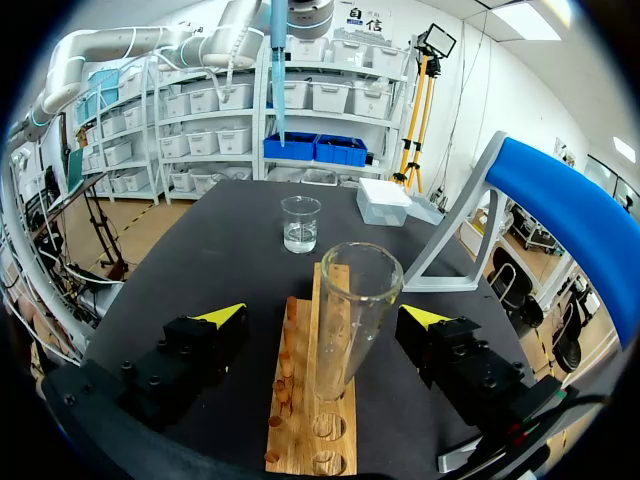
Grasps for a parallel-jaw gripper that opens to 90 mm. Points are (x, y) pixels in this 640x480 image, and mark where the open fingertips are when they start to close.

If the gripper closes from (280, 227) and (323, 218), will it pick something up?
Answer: Yes

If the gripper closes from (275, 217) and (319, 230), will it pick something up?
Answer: Yes

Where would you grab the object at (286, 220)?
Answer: [[275, 218], [325, 221]]

